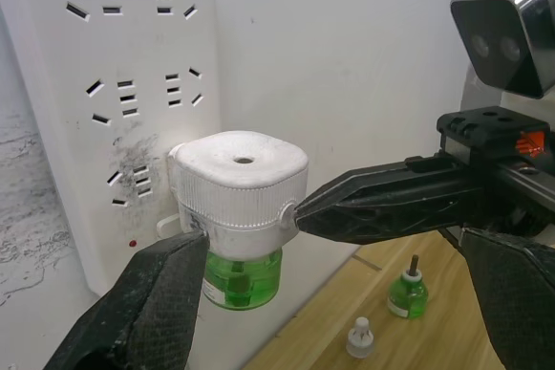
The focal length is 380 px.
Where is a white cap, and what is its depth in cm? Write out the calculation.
Location: (359, 346)
Edge pixels: (348, 337), (373, 337)
Size in pixels = 373 - 348 = 25 px
Real size ~ 2.5 cm
Distance = focal length * real size / size in pixels = 380 * 2.5 / 25 = 38.0 cm
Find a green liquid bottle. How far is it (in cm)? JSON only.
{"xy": [239, 286], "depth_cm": 17.7}
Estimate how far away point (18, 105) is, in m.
0.149
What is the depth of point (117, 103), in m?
0.169
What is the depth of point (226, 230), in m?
0.155
